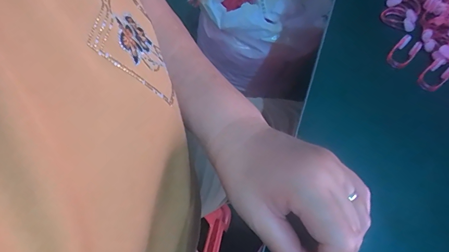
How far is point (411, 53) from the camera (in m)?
0.337
